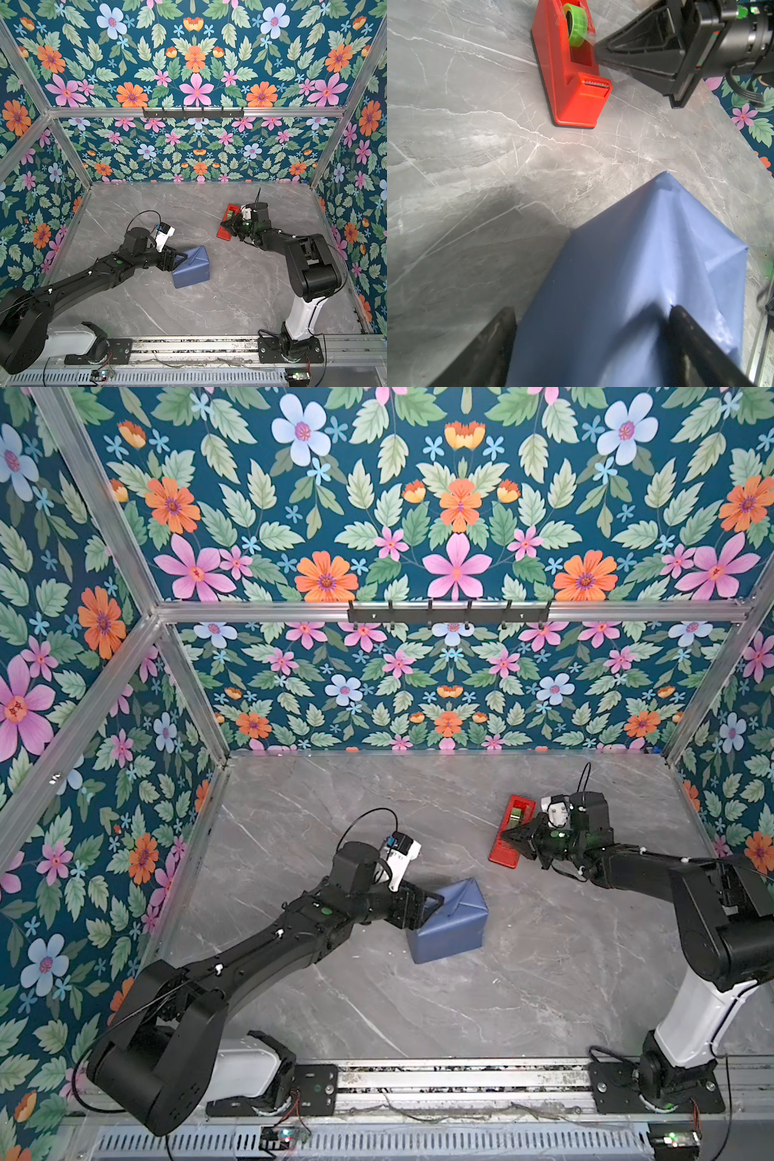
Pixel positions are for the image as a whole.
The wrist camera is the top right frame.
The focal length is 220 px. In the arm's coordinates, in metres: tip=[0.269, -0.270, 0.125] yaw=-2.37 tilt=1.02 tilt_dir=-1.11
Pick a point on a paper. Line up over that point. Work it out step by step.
Paper: pixel (630, 260)
Going straight down, the gripper lands at: (591, 320)
Gap right in the image: about 0.013 m
Gap up in the image: about 0.022 m
Image right, in the arm's axes = (cos(yaw), sin(yaw)) = (cos(-2.37), sin(-2.37)) = (-0.717, -0.697)
Image up, in the arm's axes = (-sin(yaw), cos(yaw)) = (0.697, -0.717)
Move = gap right * image right + gap up * image up = 0.013 * (-0.717, -0.697) + 0.022 * (0.697, -0.717) = (0.006, -0.025) m
Goal = tip + move = (0.269, -0.270) + (0.006, -0.025) = (0.275, -0.295) m
Length of the move = sqrt(0.006^2 + (-0.025)^2) = 0.026 m
Already lined up (within 0.02 m)? 0.026 >= 0.02, so no
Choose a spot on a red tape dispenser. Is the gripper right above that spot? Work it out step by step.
Red tape dispenser: pixel (571, 87)
Going straight down, the gripper lands at: (591, 320)
Gap right in the image: about 0.004 m
Gap up in the image: about 0.212 m
Image right, in the arm's axes = (cos(yaw), sin(yaw)) = (cos(-2.37), sin(-2.37)) = (-0.717, -0.697)
Image up, in the arm's axes = (-sin(yaw), cos(yaw)) = (0.697, -0.717)
Move = gap right * image right + gap up * image up = 0.004 * (-0.717, -0.697) + 0.212 * (0.697, -0.717) = (0.145, -0.155) m
Goal = tip + move = (0.269, -0.270) + (0.145, -0.155) = (0.414, -0.425) m
Length of the move = sqrt(0.145^2 + (-0.155)^2) = 0.212 m
Lined up (within 0.02 m)? 0.212 >= 0.02, so no
